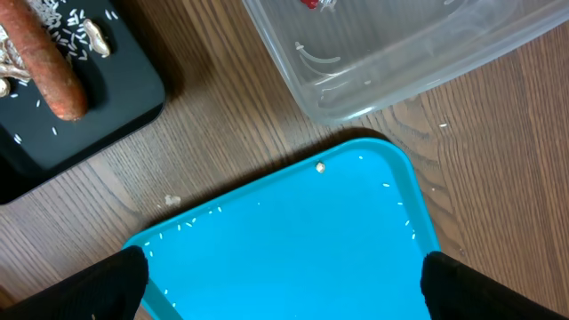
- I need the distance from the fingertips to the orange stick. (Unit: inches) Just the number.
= 9.3
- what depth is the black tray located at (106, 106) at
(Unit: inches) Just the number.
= 9.7
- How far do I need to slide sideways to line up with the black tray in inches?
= 6.1 to the left
